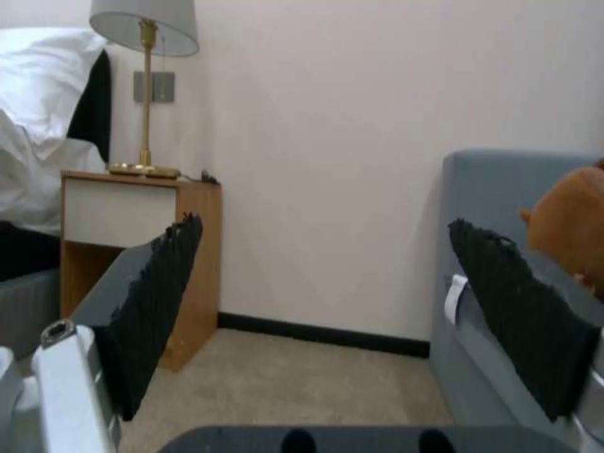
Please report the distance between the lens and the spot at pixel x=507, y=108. 108.5 cm
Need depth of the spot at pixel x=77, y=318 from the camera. 7.6 cm
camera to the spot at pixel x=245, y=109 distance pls 122.1 cm
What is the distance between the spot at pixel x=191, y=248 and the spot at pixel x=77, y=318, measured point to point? 4.7 cm
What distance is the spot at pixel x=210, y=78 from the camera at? 123.6 cm
